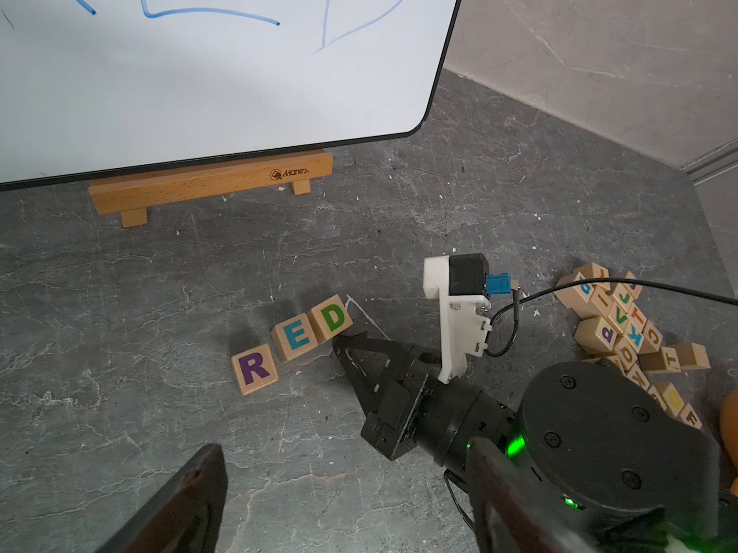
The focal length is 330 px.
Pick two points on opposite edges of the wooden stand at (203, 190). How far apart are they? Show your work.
True size ≈ 18.7 cm
Opposite edges: (95, 205), (330, 173)
Apparent size = √((330 − 95)² + (205 − 173)²) = 237 px
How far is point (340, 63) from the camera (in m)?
0.273
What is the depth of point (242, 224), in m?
0.318
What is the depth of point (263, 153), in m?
0.289
